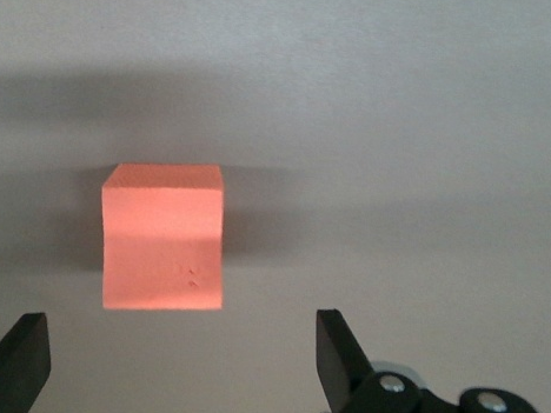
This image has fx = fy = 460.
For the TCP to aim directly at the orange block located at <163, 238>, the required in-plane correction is 0.5 inches left and 0.5 inches up.
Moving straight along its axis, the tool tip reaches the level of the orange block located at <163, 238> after 2.3 inches.
